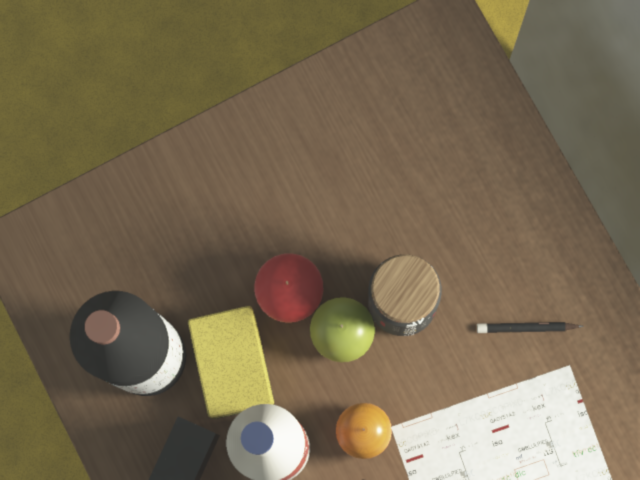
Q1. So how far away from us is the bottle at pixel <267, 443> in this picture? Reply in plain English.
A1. Depth: 142 cm.

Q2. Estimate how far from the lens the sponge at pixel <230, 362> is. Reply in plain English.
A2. Roughly 170 cm.

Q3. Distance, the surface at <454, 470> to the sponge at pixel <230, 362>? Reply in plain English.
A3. Around 27 cm, point to point.

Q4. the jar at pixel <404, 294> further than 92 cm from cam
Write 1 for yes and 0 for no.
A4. 1

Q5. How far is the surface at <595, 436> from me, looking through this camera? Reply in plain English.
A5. The depth is 171 cm.

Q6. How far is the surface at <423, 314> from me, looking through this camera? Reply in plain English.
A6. 162 cm.

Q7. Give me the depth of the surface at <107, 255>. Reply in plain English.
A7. The surface at <107, 255> sits about 176 cm away.

